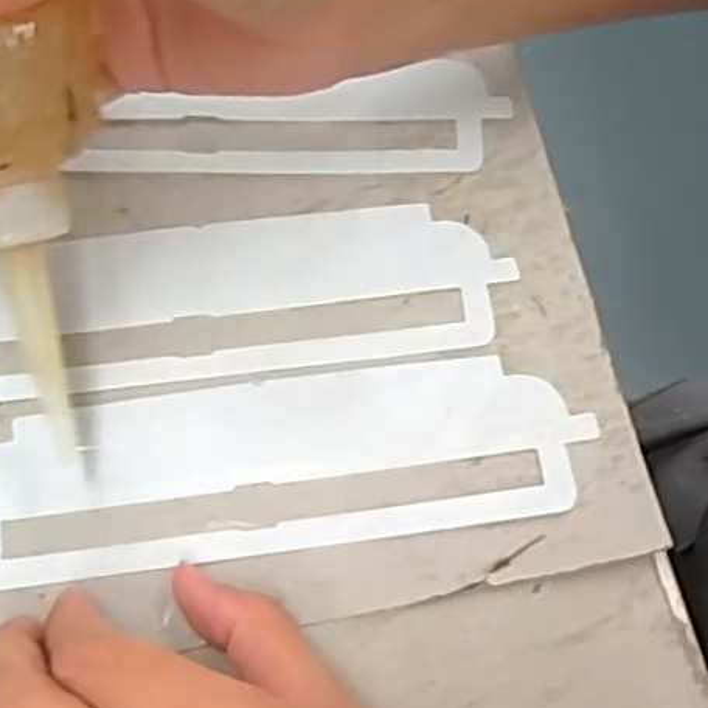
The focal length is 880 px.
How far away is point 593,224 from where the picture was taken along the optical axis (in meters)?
1.273

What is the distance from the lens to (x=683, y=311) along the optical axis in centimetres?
130.5

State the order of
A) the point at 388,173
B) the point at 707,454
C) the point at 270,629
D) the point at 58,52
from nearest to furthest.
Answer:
the point at 58,52, the point at 270,629, the point at 388,173, the point at 707,454

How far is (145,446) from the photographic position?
263 millimetres

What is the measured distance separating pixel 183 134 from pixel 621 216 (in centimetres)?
106.3

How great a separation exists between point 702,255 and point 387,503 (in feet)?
3.743

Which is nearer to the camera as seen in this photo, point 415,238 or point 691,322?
point 415,238

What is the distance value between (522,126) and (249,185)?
0.307 feet

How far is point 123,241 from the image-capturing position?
0.286 meters

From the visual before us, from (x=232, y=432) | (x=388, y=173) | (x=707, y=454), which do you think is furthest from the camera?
(x=707, y=454)

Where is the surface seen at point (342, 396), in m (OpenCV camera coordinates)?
(-0.004, 0.013, 0.272)

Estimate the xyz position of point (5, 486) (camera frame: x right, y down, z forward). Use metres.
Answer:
(-0.104, 0.040, 0.256)

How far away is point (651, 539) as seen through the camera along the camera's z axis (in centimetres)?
25.6

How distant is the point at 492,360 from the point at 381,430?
0.041 m

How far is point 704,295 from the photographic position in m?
1.296

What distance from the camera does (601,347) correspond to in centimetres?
27.9

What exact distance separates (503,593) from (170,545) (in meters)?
0.099

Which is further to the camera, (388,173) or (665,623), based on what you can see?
(388,173)

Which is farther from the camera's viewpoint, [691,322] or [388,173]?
[691,322]

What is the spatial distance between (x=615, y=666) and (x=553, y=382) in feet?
0.278

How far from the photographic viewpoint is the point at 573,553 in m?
0.256

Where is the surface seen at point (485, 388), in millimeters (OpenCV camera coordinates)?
(40, 11, 274)

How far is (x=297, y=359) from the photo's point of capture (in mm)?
275
